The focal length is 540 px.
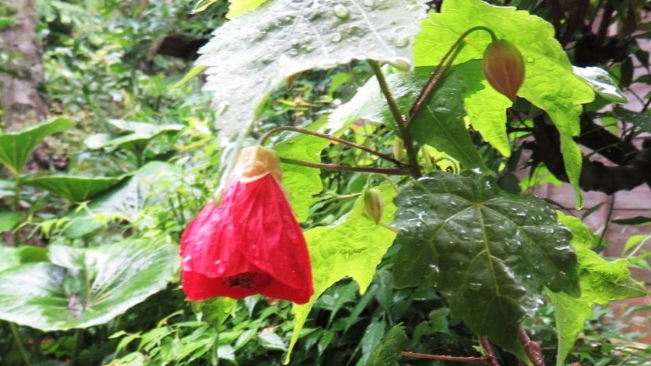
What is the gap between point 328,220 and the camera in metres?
0.82

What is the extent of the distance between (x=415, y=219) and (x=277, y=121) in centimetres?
135

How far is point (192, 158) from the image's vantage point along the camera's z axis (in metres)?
1.33

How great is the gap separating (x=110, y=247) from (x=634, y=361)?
3.49 feet

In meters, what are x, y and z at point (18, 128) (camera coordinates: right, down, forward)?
(-1.13, -0.20, 1.93)

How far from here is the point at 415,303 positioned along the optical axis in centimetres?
83

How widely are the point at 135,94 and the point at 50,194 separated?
91cm

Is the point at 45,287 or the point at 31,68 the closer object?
the point at 45,287

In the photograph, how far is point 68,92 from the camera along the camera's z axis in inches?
95.0

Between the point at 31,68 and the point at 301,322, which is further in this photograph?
the point at 31,68

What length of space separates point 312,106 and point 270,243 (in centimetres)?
100

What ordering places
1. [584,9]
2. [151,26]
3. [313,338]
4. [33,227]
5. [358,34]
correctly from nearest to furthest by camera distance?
[358,34], [584,9], [313,338], [33,227], [151,26]

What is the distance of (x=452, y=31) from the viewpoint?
33 centimetres

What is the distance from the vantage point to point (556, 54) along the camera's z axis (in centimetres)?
32

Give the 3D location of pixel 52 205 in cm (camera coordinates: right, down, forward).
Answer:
(-97, 8, 186)

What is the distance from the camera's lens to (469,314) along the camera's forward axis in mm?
267

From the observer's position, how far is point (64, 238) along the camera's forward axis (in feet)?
4.70

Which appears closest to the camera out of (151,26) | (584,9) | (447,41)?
(447,41)

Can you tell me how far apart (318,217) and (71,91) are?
6.16 feet

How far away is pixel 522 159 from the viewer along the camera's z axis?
3.12 ft

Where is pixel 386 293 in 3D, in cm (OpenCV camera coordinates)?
(8, 15, 75)

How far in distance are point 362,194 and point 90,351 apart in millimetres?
988

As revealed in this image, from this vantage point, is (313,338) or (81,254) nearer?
(313,338)
